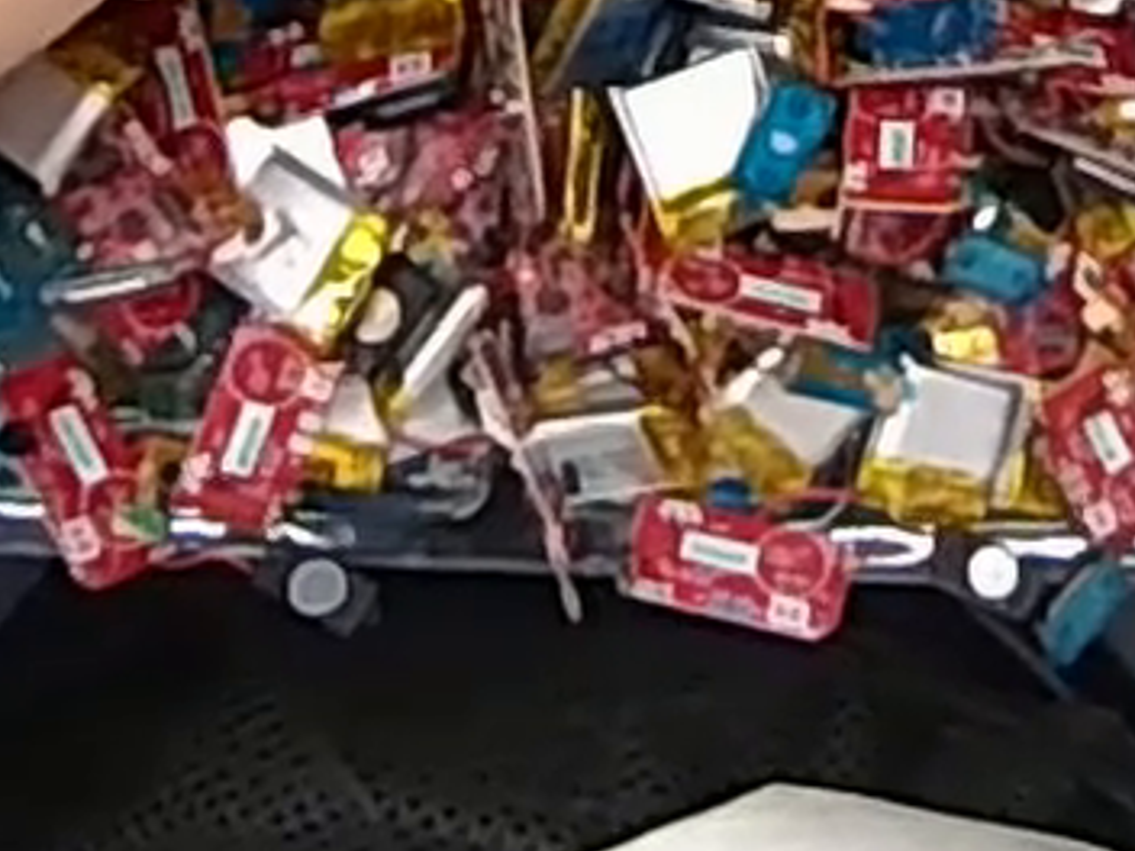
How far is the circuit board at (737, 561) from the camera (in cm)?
30.6
